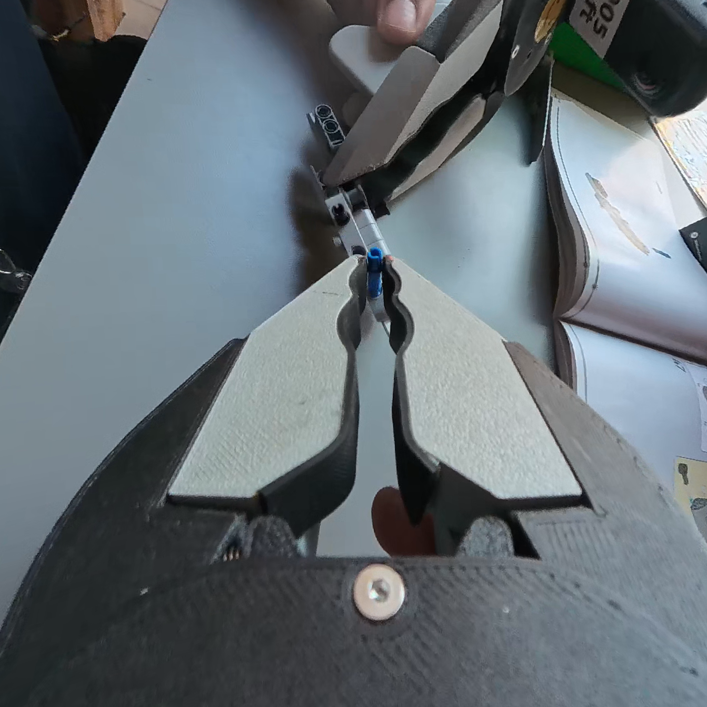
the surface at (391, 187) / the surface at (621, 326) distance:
0.157 m
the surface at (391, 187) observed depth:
0.192 m
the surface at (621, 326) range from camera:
0.237 m
